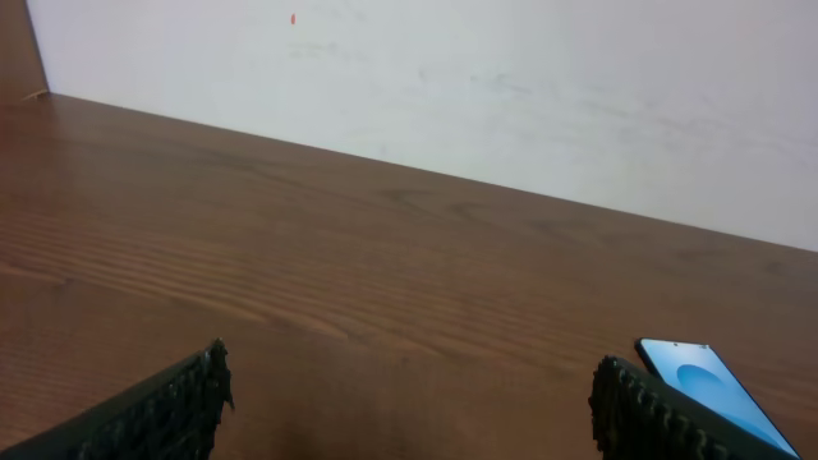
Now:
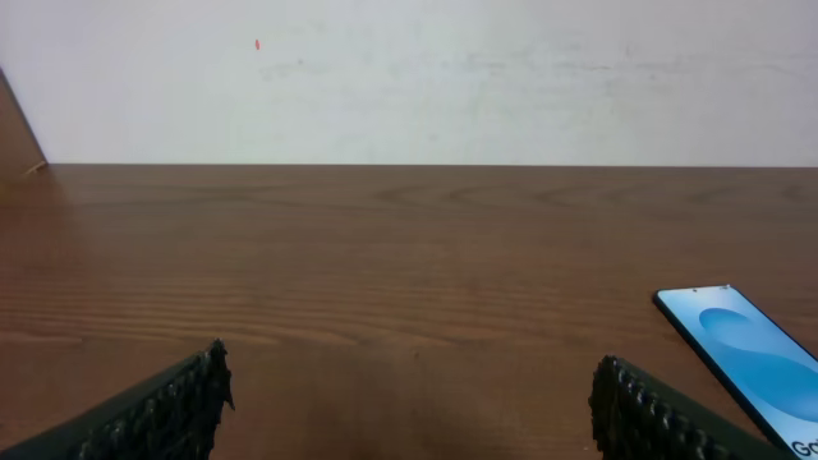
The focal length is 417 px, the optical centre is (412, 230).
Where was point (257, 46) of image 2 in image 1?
[292, 21]
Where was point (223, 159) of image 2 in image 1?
[232, 125]
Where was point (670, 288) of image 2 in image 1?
[652, 338]
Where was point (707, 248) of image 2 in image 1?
[690, 306]
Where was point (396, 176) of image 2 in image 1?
[404, 178]
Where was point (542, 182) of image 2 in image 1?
[543, 211]
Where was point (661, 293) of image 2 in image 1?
[644, 341]
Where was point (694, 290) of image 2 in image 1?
[675, 344]
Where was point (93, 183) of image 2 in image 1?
[95, 122]
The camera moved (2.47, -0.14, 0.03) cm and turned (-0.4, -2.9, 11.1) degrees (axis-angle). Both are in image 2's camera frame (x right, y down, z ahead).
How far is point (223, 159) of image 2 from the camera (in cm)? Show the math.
Match in image 1: (232, 125)
Lens distortion: small
With the camera's turn undone = (232, 125) rotated by (0.4, 2.9, -11.1) degrees = (240, 158)
Shift in x = 240 − 223 = 17 px
Pixels from centre = 240 − 412 = -172 px
Depth = (focal length × move right − pixels from centre × move ahead) / shift = (417 × 2.47 − (-172) × 0.03) / 17 = (1029.99 − (-5.16)) / 17 = 1035.15 / 17 = 60.9 cm
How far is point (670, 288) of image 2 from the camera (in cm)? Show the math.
Match in image 1: (652, 338)
Lens distortion: small
With the camera's turn undone = (652, 338) rotated by (0.4, 2.9, -11.1) degrees = (697, 287)
Shift in x = 697 − 670 = 27 px
Pixels from centre = 697 − 412 = 285 px
Depth = (focal length × move right − pixels from centre × move ahead) / shift = (417 × 2.47 − 285 × 0.03) / 27 = (1029.99 − 8.55) / 27 = 1021.44 / 27 = 37.8 cm
